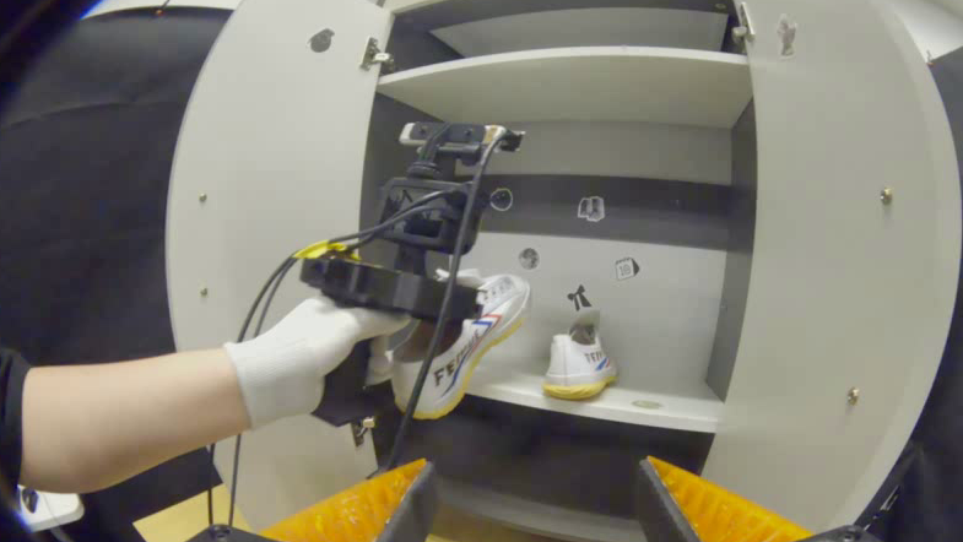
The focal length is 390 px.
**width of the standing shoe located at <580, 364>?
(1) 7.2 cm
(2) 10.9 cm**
(1) 7.2 cm

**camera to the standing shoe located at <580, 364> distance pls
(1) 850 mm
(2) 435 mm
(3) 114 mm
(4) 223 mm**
(2) 435 mm

